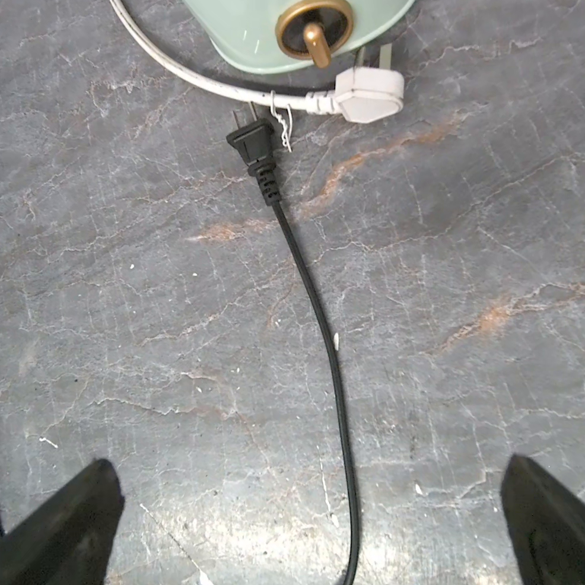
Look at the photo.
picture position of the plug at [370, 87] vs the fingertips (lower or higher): Higher.
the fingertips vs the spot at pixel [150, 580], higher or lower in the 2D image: Higher.
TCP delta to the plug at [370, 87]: Right 2.8 cm, then up 6.6 cm, then forward 15.9 cm.
